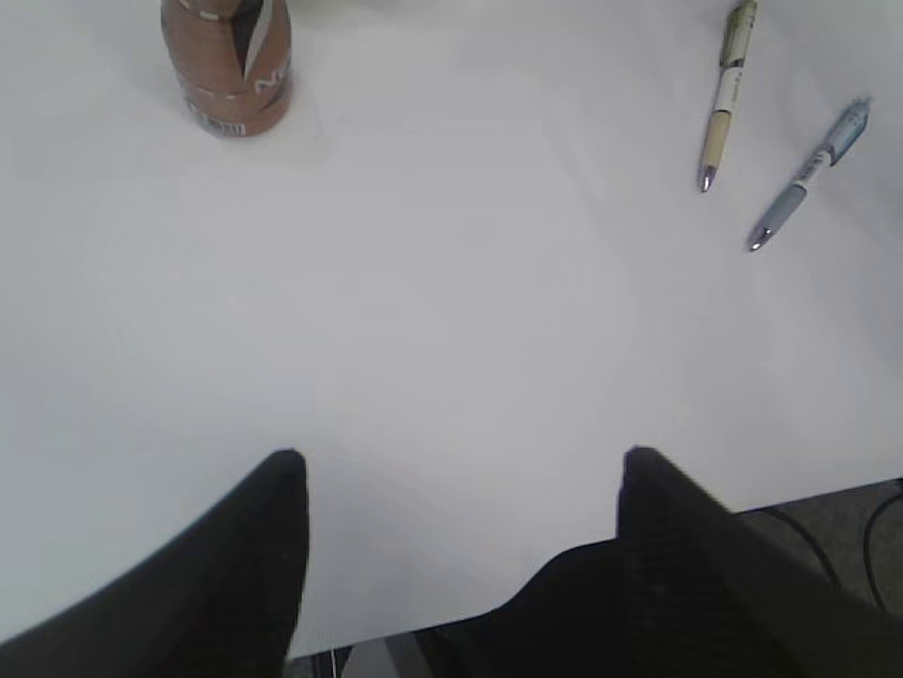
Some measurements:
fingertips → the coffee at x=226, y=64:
255 millimeters
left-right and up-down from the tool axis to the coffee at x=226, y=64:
103 millimeters left, then 66 millimeters up
